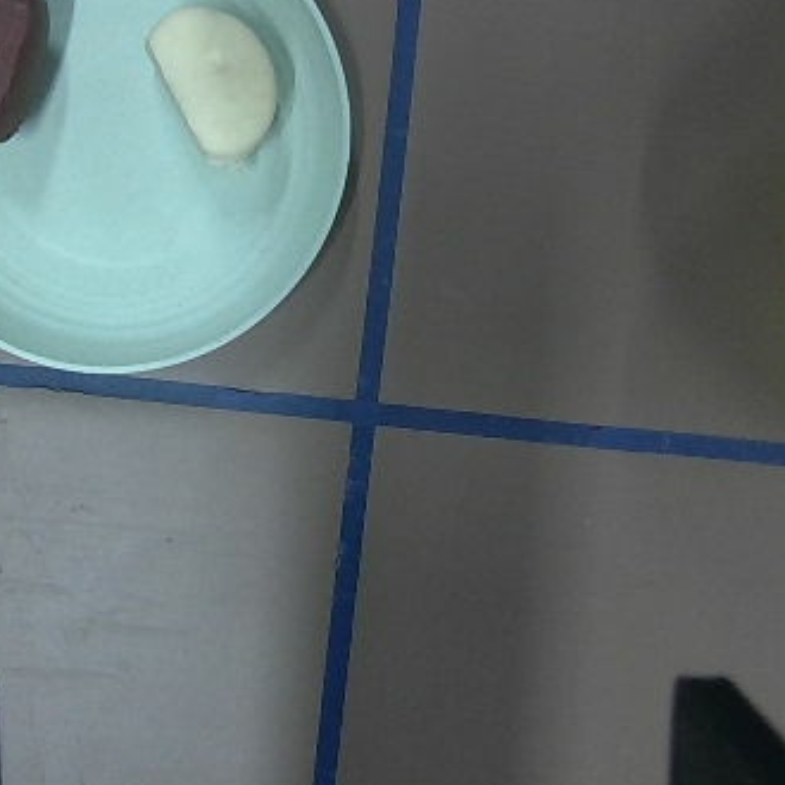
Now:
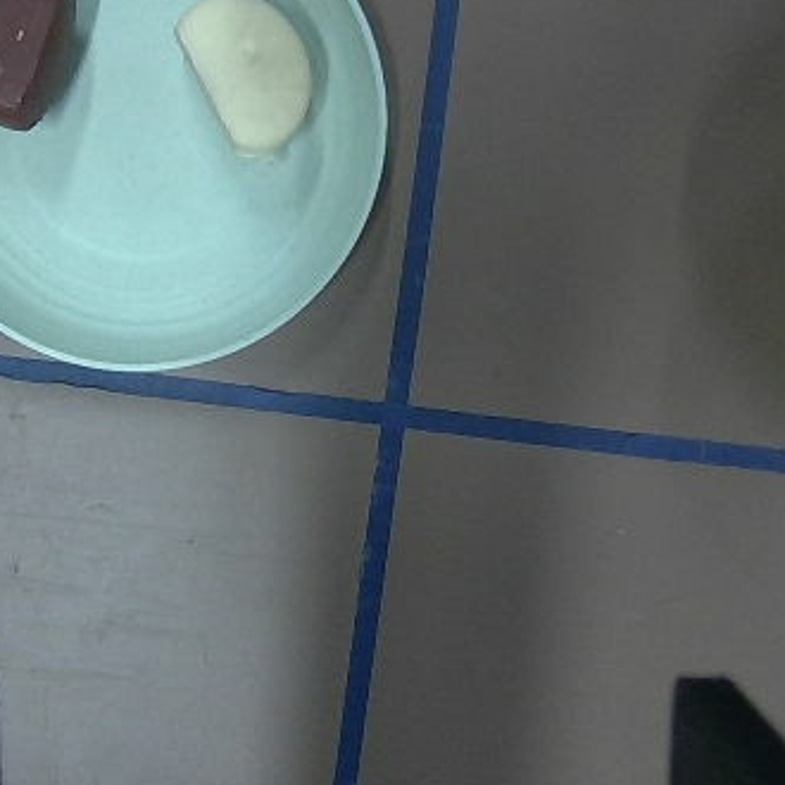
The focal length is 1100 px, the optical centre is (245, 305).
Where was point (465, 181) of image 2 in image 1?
[429, 185]
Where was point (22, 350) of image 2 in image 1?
[2, 356]
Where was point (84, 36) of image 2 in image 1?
[58, 51]
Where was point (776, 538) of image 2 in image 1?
[740, 526]
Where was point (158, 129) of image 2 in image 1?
[131, 139]
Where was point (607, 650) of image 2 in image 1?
[578, 639]
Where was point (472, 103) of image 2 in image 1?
[434, 109]
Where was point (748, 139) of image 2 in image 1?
[702, 138]
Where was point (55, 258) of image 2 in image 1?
[34, 265]
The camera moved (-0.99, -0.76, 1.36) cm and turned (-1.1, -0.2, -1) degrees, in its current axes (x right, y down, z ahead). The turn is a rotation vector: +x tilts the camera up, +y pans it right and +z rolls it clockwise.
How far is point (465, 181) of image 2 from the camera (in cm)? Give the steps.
Same point in image 1: (429, 185)
Lens distortion: small
Without the rotation = (429, 185) rotated by (1.1, 0.2, 1) degrees = (436, 167)
Parallax in x = 436 - 465 = -29 px
Pixels from centre = 436 - 245 = 191 px
Depth = (focal length × move right - pixels from centre × move ahead) / parallax = (1100 × (-0.99) - 191 × 1.36) / (-29) = (-1089 - 259.76) / (-29) = -1348.76 / (-29) = 46.5 cm
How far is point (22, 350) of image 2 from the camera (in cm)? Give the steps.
Same point in image 1: (2, 356)
Lens distortion: small
Without the rotation = (2, 356) rotated by (1.1, 0.2, 1) degrees = (6, 331)
Parallax in y = 331 - 350 = -19 px
Pixels from centre = 331 - 305 = 26 px
Depth = (focal length × move down - pixels from centre × move ahead) / parallax = (1100 × (-0.76) - 26 × 1.36) / (-19) = (-836 - 35.36) / (-19) = -871.36 / (-19) = 45.9 cm
